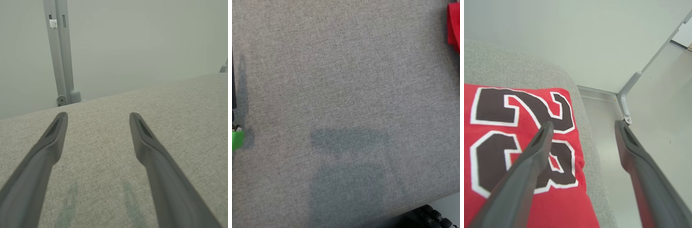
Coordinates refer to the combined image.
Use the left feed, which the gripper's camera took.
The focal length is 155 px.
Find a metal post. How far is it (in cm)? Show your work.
Position in the image: (60, 53)
Endpoints: (51, 53), (71, 50)
Size in the image = √((71 − 51)² + (53 − 50)²) = 20 px
True size ≈ 6.9 cm
Depth = focal length × true size / size in the image = 155 × 6.9 / 20 = 53.5 cm
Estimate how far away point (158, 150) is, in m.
0.07
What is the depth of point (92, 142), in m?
0.19
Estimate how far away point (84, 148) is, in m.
0.18
